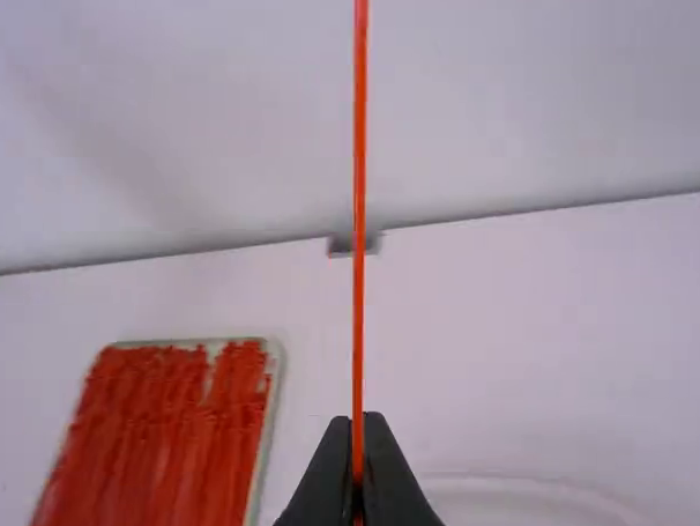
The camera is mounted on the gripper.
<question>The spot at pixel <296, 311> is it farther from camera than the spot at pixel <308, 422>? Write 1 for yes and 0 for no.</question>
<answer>1</answer>
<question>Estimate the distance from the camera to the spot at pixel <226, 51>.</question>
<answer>37.0 cm</answer>
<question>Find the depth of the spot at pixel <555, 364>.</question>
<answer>37.7 cm</answer>
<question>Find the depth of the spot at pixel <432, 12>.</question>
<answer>32.3 cm</answer>
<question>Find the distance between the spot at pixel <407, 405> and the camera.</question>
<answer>40.4 cm</answer>
